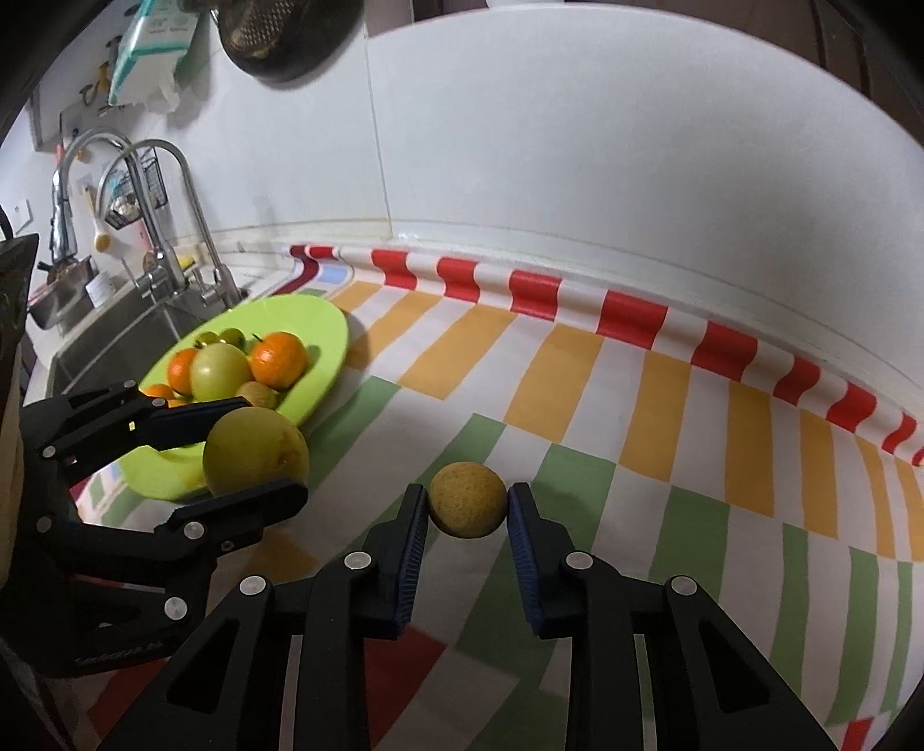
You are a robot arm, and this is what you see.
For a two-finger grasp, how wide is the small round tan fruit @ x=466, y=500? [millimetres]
26
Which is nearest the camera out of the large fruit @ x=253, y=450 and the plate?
large fruit
